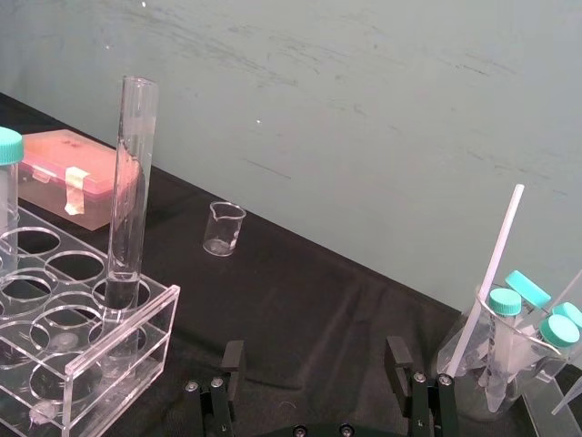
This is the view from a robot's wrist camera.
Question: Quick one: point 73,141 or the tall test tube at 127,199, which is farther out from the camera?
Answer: point 73,141

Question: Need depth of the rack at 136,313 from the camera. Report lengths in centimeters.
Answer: 20.0 centimeters

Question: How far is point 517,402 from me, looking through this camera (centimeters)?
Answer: 34.2 centimeters

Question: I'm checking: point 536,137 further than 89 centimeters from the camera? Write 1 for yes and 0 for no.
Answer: 0

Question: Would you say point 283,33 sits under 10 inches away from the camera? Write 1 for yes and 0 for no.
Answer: 0

